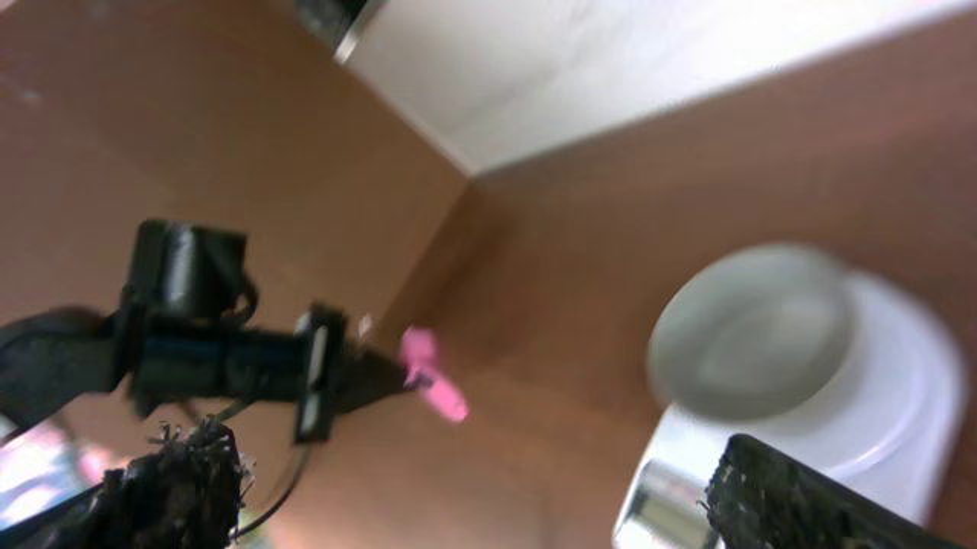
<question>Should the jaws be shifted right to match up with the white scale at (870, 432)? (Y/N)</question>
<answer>Y</answer>
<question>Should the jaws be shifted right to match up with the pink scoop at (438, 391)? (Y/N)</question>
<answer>N</answer>
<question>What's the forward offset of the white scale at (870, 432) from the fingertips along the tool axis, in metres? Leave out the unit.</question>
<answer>0.128</answer>
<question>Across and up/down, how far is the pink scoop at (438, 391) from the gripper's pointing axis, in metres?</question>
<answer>0.034 left, 0.154 down</answer>
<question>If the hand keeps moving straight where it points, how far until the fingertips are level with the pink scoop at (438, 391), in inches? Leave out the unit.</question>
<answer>8.6</answer>
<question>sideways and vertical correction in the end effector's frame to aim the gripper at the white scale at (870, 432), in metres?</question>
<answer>0.201 right, 0.111 down</answer>
